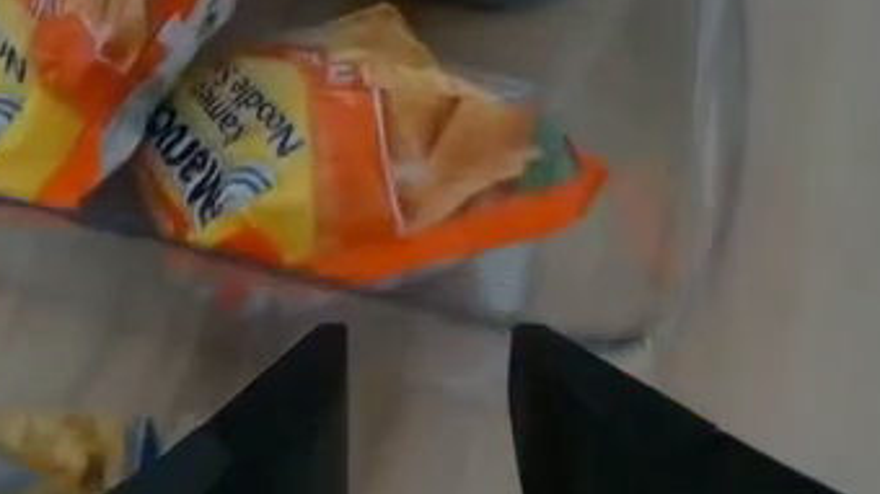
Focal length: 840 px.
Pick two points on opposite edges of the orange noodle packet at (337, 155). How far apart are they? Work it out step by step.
Physical size: about 10.5 cm
Edges: (151, 209), (519, 104)
Size in pixels = sqrt((519 - 151)^2 + (209 - 104)^2) = 383 px
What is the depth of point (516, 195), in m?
0.222
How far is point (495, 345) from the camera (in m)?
0.269
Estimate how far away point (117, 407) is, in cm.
24.5
